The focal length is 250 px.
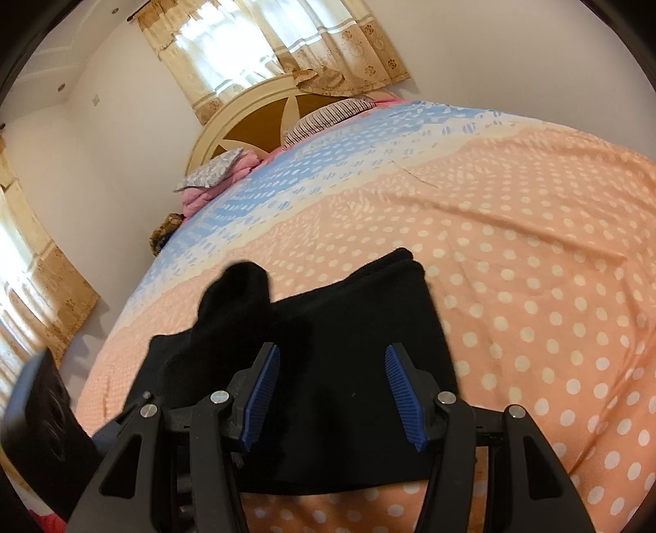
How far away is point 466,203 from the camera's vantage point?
193mm

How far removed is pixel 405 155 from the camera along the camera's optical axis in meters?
0.426

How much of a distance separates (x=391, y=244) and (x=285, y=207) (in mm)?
339

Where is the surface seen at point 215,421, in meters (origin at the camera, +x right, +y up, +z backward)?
(-0.034, -0.041, -0.062)

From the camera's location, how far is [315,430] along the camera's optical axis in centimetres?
13.2

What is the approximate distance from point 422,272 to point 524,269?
3.02 inches

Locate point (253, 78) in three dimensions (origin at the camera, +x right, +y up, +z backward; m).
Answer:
(-0.552, 1.485, -1.322)

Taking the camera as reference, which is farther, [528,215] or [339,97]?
[339,97]

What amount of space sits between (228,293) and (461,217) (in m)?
0.199

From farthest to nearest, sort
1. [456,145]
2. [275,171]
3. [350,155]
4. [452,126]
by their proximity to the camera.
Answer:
[275,171], [350,155], [452,126], [456,145]

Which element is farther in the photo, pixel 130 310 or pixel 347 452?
pixel 130 310

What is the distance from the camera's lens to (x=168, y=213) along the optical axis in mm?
1880

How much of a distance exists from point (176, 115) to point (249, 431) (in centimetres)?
227.2

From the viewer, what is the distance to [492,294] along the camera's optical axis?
144 millimetres

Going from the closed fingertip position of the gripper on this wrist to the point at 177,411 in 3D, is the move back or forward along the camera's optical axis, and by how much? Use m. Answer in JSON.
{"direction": "back", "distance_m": 0.060}

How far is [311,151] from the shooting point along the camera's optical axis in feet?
2.922

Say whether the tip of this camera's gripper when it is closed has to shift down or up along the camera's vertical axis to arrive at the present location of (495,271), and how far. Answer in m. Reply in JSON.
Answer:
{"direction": "up", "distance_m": 0.045}

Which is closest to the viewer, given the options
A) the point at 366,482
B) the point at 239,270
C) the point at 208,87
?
the point at 366,482

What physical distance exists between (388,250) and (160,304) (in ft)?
1.893

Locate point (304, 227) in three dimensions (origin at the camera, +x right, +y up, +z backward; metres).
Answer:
(-0.038, 0.082, -0.362)

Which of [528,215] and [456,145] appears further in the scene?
[456,145]

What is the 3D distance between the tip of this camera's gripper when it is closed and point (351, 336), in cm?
3.4

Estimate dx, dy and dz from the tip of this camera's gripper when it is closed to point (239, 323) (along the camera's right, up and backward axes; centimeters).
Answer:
(-5.9, 1.2, -2.3)

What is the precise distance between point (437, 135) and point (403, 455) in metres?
0.551

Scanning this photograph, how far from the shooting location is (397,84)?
1.389 metres

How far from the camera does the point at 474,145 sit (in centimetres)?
32.1

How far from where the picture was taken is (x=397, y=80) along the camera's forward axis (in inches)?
52.12
